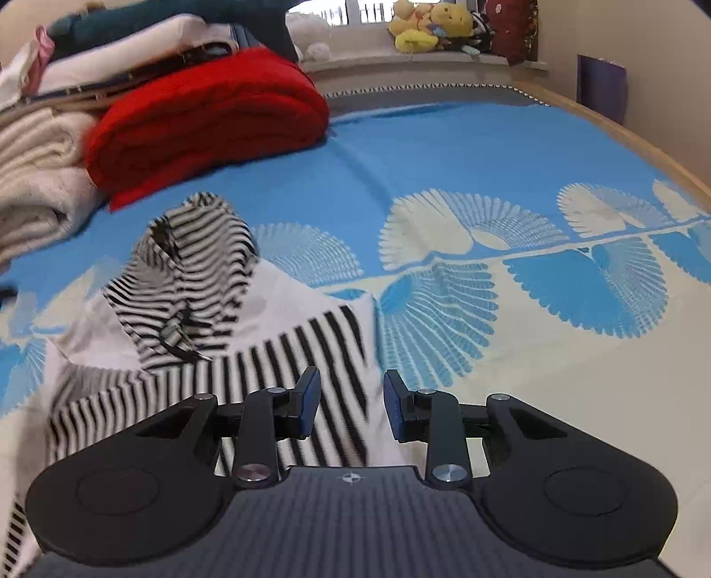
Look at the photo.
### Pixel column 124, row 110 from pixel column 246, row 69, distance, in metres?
Around 0.281 meters.

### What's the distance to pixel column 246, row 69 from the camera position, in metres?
Its depth is about 0.548 meters.

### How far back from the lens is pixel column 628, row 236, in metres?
About 0.378 meters from the camera.

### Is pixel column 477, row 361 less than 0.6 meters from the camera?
Yep

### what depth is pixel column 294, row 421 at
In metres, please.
Looks like 0.087 meters.

